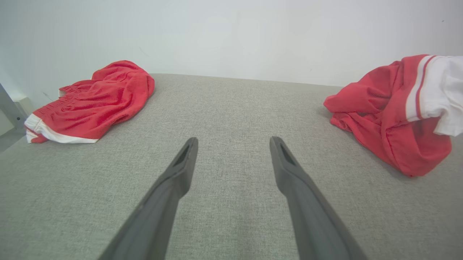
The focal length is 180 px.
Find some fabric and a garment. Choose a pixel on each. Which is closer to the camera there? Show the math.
Fabric: pixel (74, 186), depth ~ 19.1 cm
Garment: pixel (102, 100), depth ~ 28.4 cm
Compare the depths: 19.1 < 28.4
Closer: fabric
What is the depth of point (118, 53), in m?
0.610
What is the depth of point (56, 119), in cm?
23.2
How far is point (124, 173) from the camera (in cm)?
20.4
